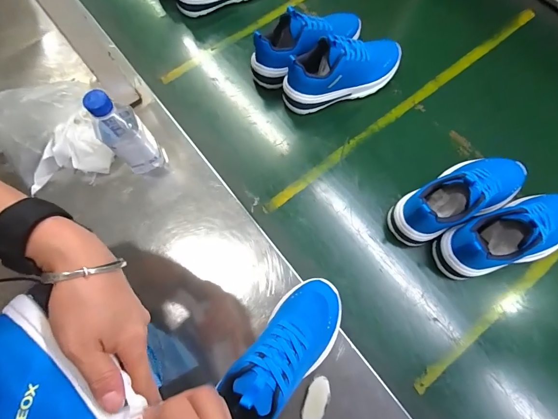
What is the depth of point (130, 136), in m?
0.473
